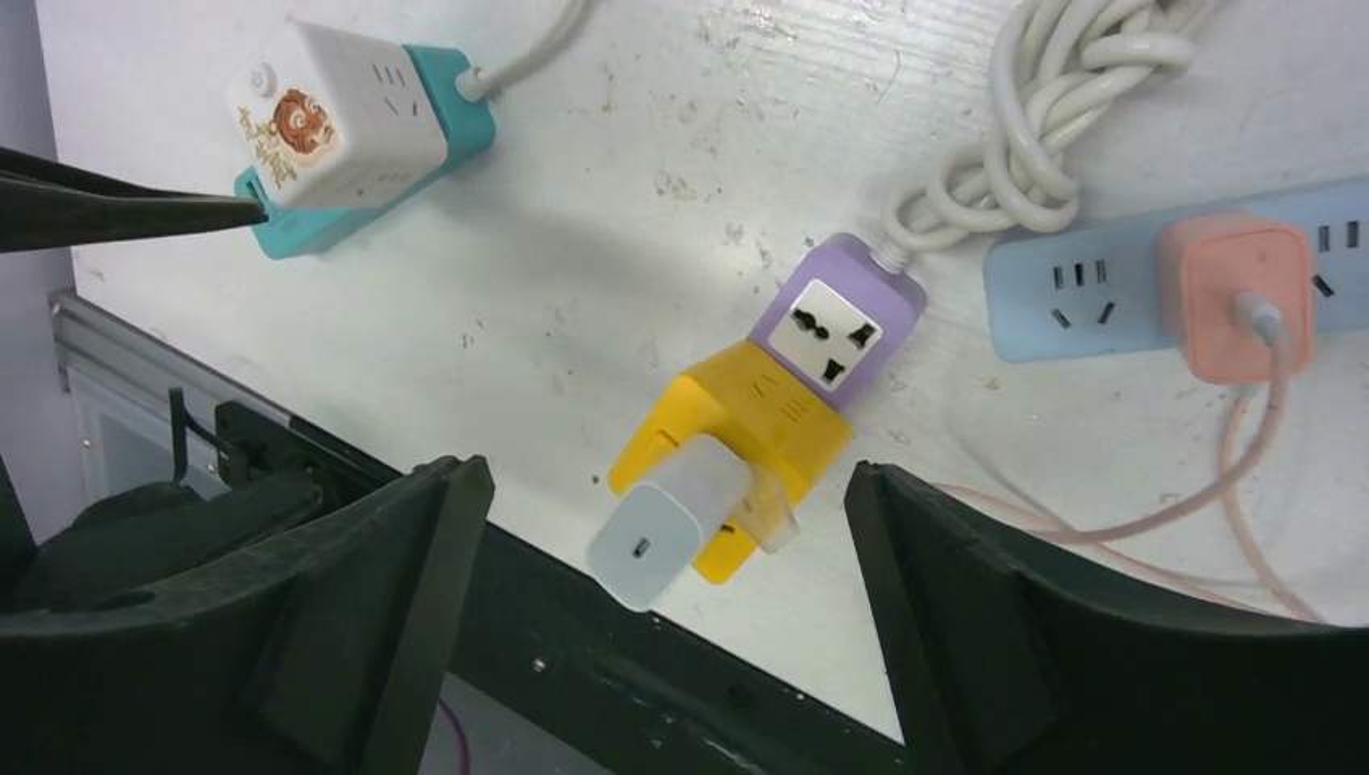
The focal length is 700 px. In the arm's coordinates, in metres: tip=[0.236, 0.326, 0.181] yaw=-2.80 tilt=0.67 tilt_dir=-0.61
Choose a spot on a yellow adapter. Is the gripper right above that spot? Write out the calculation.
Yellow adapter: at (733, 399)
Where the gripper would land: (822, 320)
Offset right in the image ≈ -0.018 m
Offset up in the image ≈ -0.017 m
Image right, in the arm's axes = (cos(yaw), sin(yaw)) = (cos(-2.80), sin(-2.80)) = (-0.942, -0.335)
Image up, in the arm's axes = (-sin(yaw), cos(yaw)) = (0.335, -0.942)
Move = offset right × image right + offset up × image up = -0.018 × (-0.942, -0.335) + (-0.017) × (0.335, -0.942) = (0.011, 0.022) m
New position = tip + move = (0.236, 0.326) + (0.011, 0.022) = (0.247, 0.348) m
Length of the move = √(0.011² + 0.022²) = 0.025 m
Lined up (within 0.02 m)? 0.025 ≥ 0.02, so no
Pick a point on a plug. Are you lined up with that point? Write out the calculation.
Plug: at (1234, 254)
Where the gripper would land: (822, 320)
Offset right in the image ≈ 0.115 m
Offset up in the image ≈ 0.040 m
Image right, in the arm's axes = (cos(yaw), sin(yaw)) = (cos(-2.80), sin(-2.80)) = (-0.942, -0.335)
Image up, in the arm's axes = (-sin(yaw), cos(yaw)) = (0.335, -0.942)
Move = offset right × image right + offset up × image up = 0.115 × (-0.942, -0.335) + 0.040 × (0.335, -0.942) = (-0.095, -0.076) m
New position = tip + move = (0.236, 0.326) + (-0.095, -0.076) = (0.141, 0.250) m
Length of the move = √((-0.095)² + (-0.076)²) = 0.122 m
Lined up (within 0.02 m)? 0.122 ≥ 0.02, so no
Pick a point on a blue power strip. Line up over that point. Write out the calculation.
Blue power strip: at (301, 230)
Where the gripper would land: (822, 320)
Offset right in the image ≈ -0.283 m
Offset up in the image ≈ 0.020 m
Image right, in the arm's axes = (cos(yaw), sin(yaw)) = (cos(-2.80), sin(-2.80)) = (-0.942, -0.335)
Image up, in the arm's axes = (-sin(yaw), cos(yaw)) = (0.335, -0.942)
Move = offset right × image right + offset up × image up = -0.283 × (-0.942, -0.335) + 0.020 × (0.335, -0.942) = (0.273, 0.076) m
New position = tip + move = (0.236, 0.326) + (0.273, 0.076) = (0.509, 0.402) m
Length of the move = √(0.273² + 0.076²) = 0.283 m
Already lined up (within 0.02 m)? 0.283 ≥ 0.02, so no
